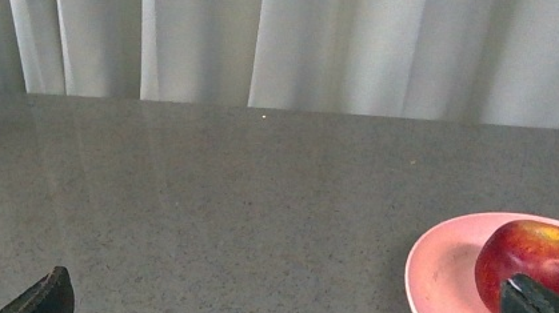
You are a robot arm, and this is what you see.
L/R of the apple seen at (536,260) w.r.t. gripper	right
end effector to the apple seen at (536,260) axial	21.9 centimeters
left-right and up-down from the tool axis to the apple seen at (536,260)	right 20.8 centimeters; down 17.0 centimeters
